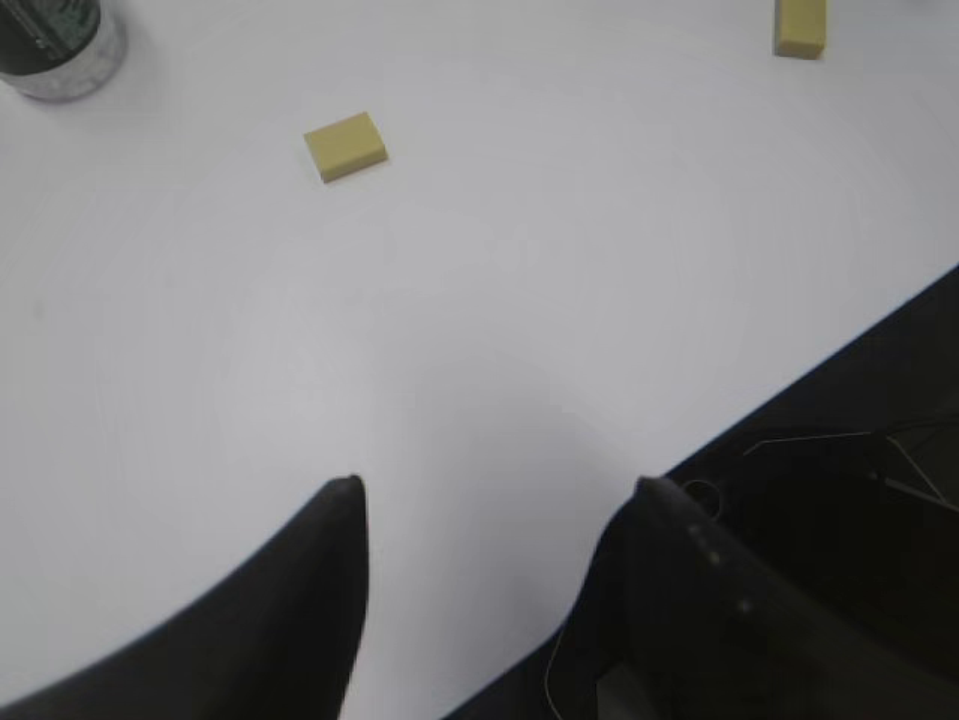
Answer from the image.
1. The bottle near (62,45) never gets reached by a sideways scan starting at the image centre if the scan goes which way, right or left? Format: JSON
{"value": "right"}
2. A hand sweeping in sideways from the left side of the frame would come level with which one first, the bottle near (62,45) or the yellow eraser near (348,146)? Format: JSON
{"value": "the bottle"}
